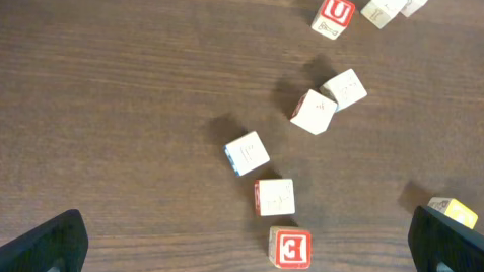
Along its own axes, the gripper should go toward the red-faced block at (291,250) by 1 inch to the right and 6 inches down.
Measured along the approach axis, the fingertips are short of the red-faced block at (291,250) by 5 inches.
